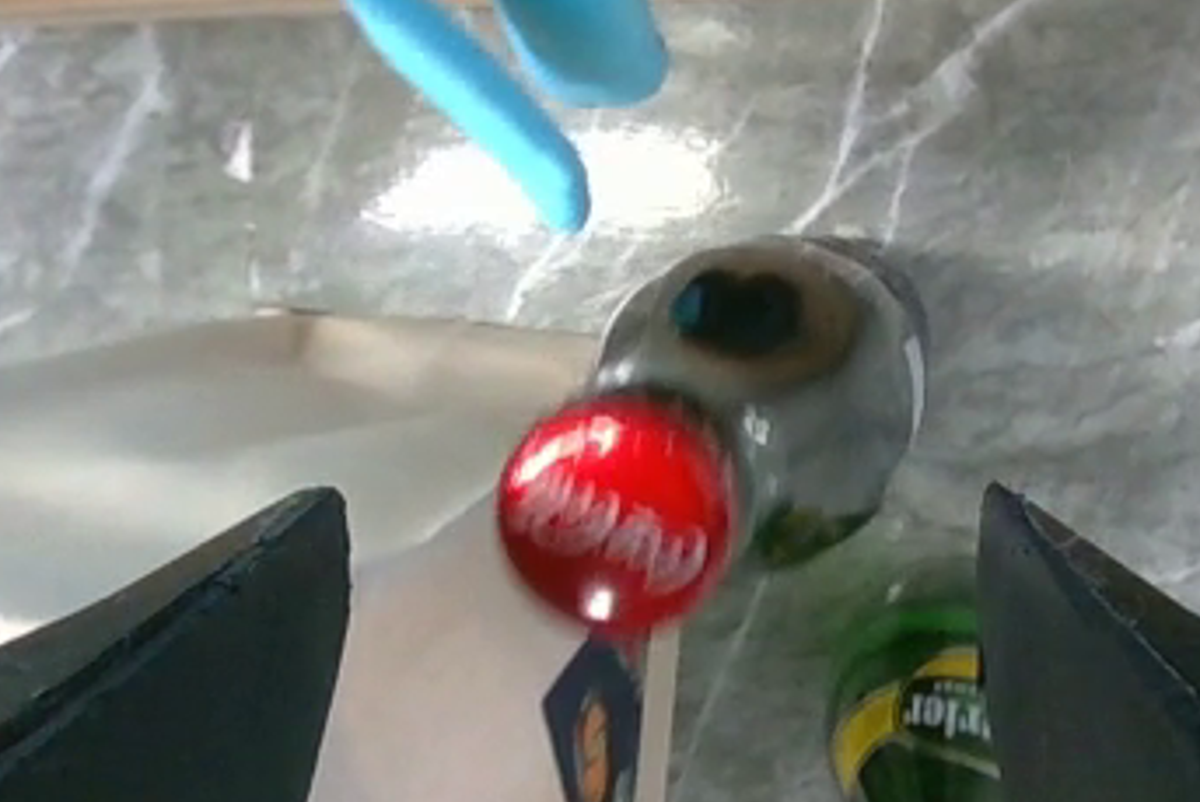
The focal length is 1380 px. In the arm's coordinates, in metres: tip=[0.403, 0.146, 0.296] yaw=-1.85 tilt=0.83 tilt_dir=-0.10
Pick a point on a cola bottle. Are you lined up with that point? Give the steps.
Cola bottle: pixel (687, 397)
Going straight down, the gripper lands at: (653, 523)
Error right in the image ≈ 0.001 m
Error up in the image ≈ 0.013 m
Image right, in the arm's axes = (cos(yaw), sin(yaw)) = (cos(-1.85), sin(-1.85)) = (-0.276, -0.961)
Image up, in the arm's axes = (-sin(yaw), cos(yaw)) = (0.961, -0.276)
Move = error right × image right + error up × image up = 0.001 × (-0.276, -0.961) + 0.013 × (0.961, -0.276) = (0.012, -0.005) m
Target = tip + move = (0.403, 0.146) + (0.012, -0.005) = (0.415, 0.141) m
Distance to move = √(0.012² + (-0.005)²) = 0.013 m
Lined up (within 0.02 m)? 0.013 < 0.02, so yes
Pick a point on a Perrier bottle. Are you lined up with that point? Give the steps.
Perrier bottle: pixel (911, 744)
Going straight down, the gripper lands at: (653, 523)
Error right in the image ≈ 0.021 m
Error up in the image ≈ -0.076 m
Image right, in the arm's axes = (cos(yaw), sin(yaw)) = (cos(-1.85), sin(-1.85)) = (-0.276, -0.961)
Image up, in the arm's axes = (-sin(yaw), cos(yaw)) = (0.961, -0.276)
Move = error right × image right + error up × image up = 0.021 × (-0.276, -0.961) + (-0.076) × (0.961, -0.276) = (-0.079, 0.001) m
Target = tip + move = (0.403, 0.146) + (-0.079, 0.001) = (0.324, 0.147) m
Distance to move = √((-0.079)² + 0.001²) = 0.079 m
Lined up (within 0.02 m)? 0.079 ≥ 0.02, so no
